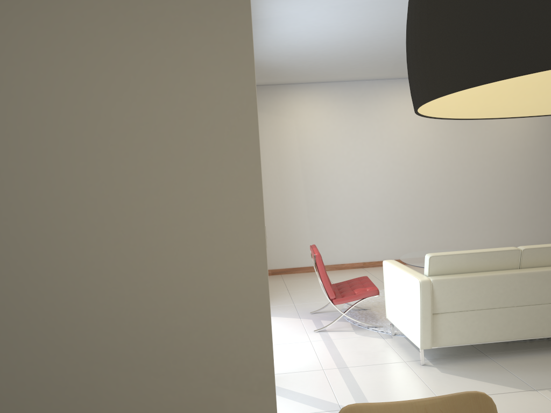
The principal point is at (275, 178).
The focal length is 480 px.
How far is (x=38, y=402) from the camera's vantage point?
2.06m

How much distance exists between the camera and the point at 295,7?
4.45 metres

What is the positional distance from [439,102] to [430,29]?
29 cm

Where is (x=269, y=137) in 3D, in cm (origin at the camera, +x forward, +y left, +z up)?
(799, 10, 68)

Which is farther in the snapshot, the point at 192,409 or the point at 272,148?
the point at 272,148

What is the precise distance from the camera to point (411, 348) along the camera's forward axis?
432 centimetres

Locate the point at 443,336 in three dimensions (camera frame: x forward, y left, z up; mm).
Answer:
(3879, -1369, -1292)

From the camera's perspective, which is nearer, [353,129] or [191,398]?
[191,398]

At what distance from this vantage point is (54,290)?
6.80 feet

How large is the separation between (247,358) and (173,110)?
116 centimetres

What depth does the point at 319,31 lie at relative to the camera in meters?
5.24

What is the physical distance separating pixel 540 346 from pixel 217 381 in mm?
3332

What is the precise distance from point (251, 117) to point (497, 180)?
24.0 ft

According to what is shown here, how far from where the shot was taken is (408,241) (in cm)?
816

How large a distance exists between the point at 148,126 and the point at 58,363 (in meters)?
1.10

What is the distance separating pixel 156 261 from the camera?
2106 mm

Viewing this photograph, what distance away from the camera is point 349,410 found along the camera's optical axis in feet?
4.82

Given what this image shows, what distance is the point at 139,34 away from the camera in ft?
6.91

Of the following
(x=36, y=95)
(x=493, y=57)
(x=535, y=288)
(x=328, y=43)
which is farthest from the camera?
(x=328, y=43)

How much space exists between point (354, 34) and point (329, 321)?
10.6 feet

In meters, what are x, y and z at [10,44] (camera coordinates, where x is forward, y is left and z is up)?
(2.06, 1.15, 0.58)

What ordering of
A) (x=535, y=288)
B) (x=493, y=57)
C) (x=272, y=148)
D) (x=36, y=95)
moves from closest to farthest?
(x=493, y=57), (x=36, y=95), (x=535, y=288), (x=272, y=148)
